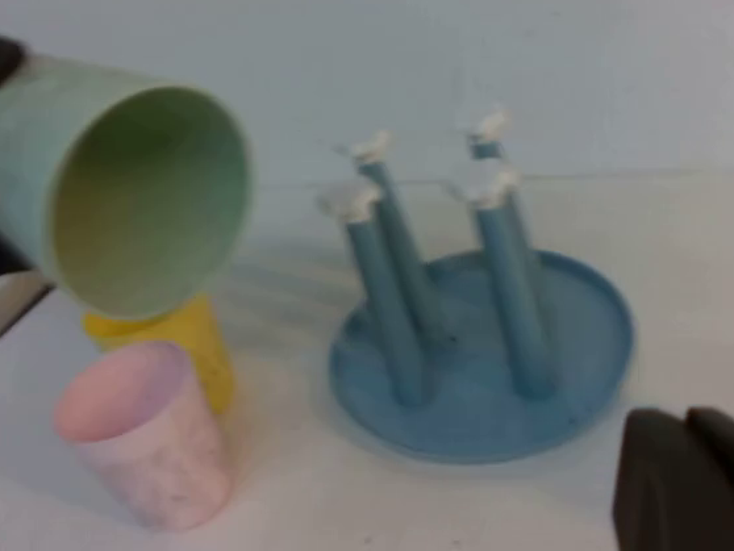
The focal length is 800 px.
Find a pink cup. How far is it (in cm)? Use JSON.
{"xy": [172, 466], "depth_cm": 39.7}
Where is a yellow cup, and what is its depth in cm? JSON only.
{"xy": [190, 326], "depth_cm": 46.8}
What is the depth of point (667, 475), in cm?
9.5
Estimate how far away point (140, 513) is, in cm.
42.4
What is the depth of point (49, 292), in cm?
69.3
